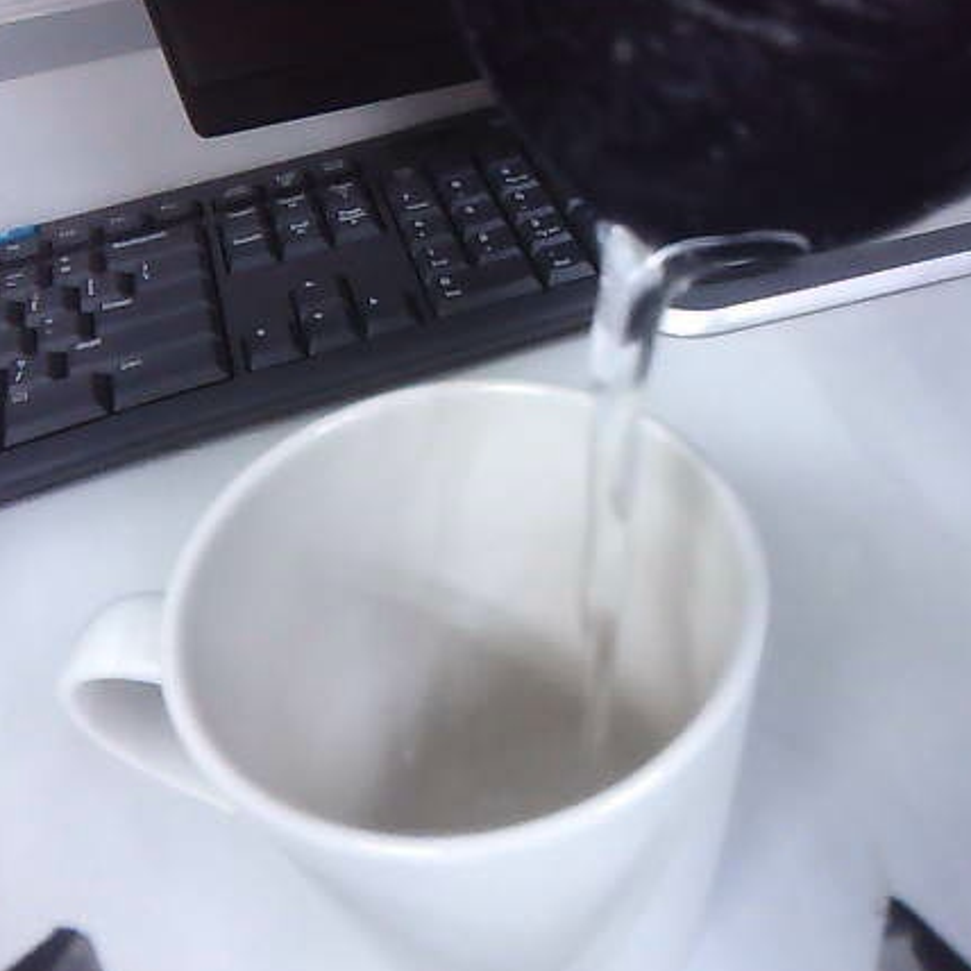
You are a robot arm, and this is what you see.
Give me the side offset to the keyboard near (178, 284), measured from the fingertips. Left by 13.4 centimetres
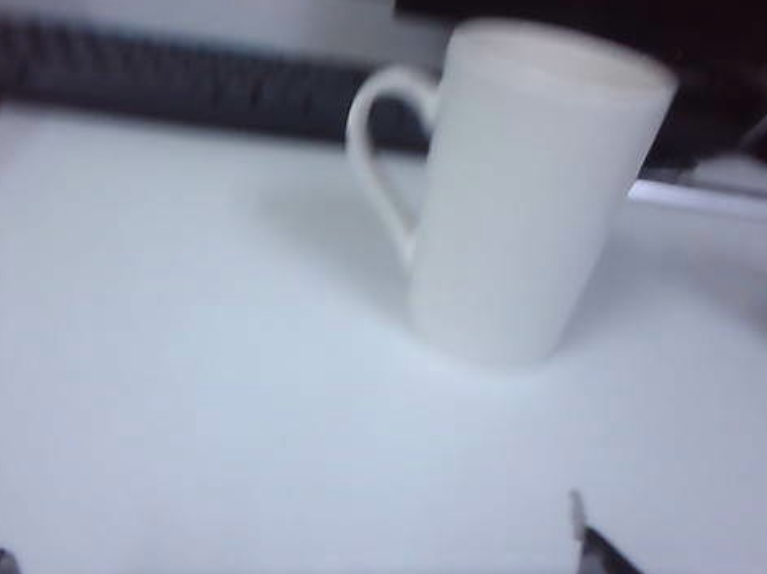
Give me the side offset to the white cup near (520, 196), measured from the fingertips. Right by 6.4 centimetres
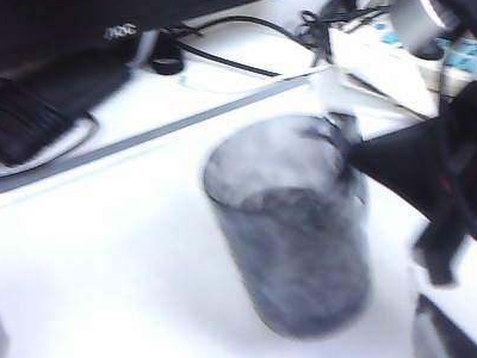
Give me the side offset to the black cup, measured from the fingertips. Right by 2.3 centimetres
